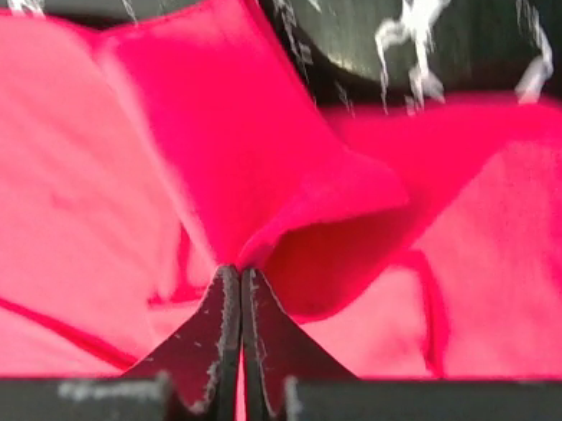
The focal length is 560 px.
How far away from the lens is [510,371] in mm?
241

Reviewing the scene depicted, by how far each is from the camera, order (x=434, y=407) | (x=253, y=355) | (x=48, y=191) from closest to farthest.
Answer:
(x=434, y=407) → (x=253, y=355) → (x=48, y=191)

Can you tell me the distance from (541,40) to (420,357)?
0.449 feet

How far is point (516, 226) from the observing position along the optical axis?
219mm

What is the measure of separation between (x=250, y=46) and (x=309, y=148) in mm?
51

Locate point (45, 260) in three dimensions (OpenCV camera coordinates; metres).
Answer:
(-0.163, 0.035, 0.379)

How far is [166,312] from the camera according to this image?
33.0cm

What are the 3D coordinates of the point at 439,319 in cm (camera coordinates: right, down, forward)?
(6.7, 4.7, 24.6)

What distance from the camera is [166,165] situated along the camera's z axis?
21.7cm

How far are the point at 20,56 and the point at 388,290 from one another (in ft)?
0.797

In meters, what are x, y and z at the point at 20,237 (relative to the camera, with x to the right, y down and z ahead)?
(-0.183, 0.019, 0.384)

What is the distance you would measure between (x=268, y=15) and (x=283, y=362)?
18.8 centimetres

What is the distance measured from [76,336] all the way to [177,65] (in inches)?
9.25

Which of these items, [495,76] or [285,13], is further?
[285,13]

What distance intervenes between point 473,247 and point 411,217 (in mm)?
27

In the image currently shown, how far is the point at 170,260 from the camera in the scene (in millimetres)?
315

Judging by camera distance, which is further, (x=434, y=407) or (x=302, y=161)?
(x=302, y=161)

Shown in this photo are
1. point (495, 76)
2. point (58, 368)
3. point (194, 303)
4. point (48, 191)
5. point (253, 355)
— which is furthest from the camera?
point (58, 368)

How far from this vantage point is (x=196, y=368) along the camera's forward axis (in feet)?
0.268

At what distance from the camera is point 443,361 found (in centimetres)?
25.1

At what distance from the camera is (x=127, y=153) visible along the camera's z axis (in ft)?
1.003

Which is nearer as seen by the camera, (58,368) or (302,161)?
(302,161)

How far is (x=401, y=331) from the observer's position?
252 mm
